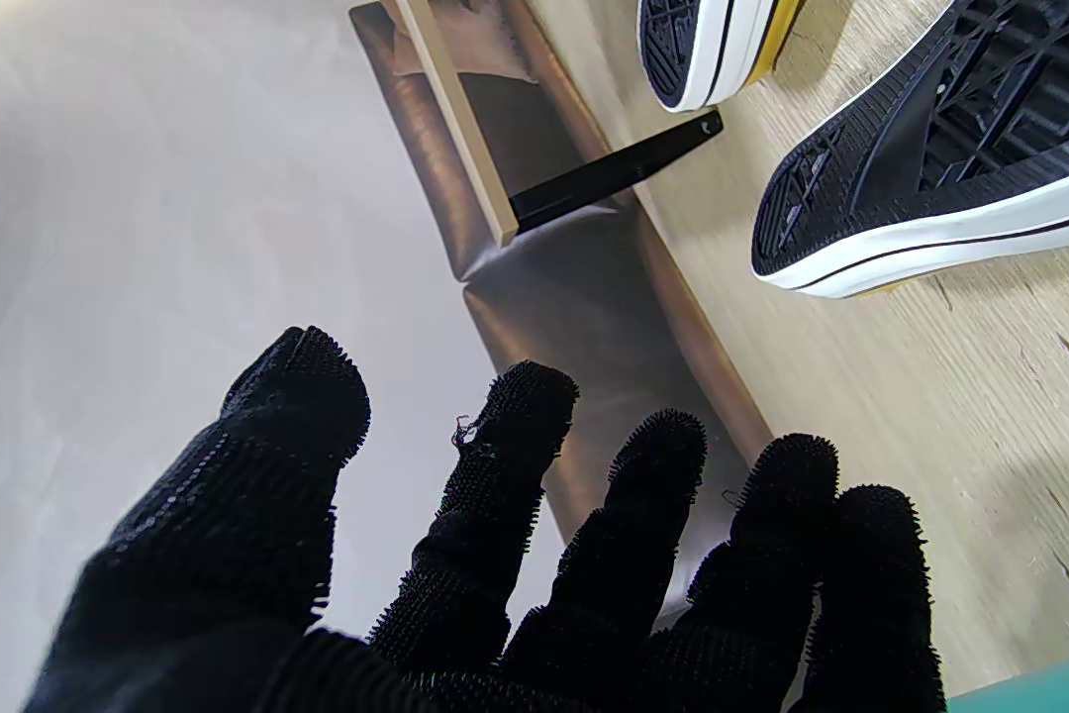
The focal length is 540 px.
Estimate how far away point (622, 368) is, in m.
0.530
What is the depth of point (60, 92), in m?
0.606
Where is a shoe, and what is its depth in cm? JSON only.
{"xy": [709, 41], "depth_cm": 23.7}
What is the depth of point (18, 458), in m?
0.536
